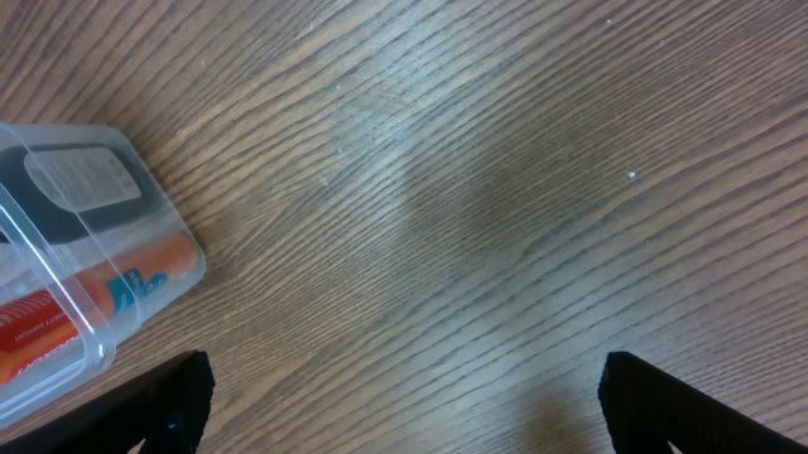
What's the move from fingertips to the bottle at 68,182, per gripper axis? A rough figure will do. left: 169 mm; up: 6 mm; forward: 123 mm
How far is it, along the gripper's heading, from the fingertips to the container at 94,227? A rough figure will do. ~114 mm
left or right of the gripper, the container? left
